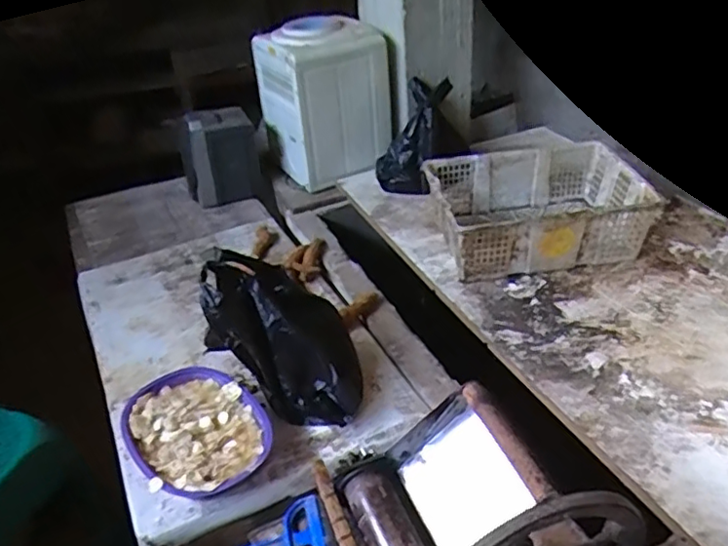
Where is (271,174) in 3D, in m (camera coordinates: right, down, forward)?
(-0.304, -0.325, 2.052)

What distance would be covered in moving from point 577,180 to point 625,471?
91.9cm

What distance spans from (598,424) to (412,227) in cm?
75.3

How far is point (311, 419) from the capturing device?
3.723 feet

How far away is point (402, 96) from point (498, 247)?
2.228ft

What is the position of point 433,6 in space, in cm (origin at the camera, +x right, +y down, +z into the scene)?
(19.7, -75.8, 177.9)

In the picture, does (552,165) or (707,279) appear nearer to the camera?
(707,279)

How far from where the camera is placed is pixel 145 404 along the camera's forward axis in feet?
3.749

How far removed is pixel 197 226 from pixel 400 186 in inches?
24.54

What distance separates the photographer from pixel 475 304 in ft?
4.483

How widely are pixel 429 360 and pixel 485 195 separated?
1.888ft

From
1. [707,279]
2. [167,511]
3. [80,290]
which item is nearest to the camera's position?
[167,511]

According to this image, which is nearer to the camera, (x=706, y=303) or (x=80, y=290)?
(x=706, y=303)

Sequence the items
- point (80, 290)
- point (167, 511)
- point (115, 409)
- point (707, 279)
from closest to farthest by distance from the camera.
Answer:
point (167, 511)
point (115, 409)
point (707, 279)
point (80, 290)

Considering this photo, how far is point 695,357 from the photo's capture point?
1183 millimetres

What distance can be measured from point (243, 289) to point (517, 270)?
0.657 m

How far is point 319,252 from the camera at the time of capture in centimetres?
162.0

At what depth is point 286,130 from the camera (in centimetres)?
183.4

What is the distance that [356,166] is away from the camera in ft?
6.130

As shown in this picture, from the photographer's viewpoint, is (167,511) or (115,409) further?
(115,409)

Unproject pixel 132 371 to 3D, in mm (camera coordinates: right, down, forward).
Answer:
(-495, 211, 1334)

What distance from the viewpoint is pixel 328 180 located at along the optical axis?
1862 millimetres

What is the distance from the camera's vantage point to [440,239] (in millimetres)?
1623
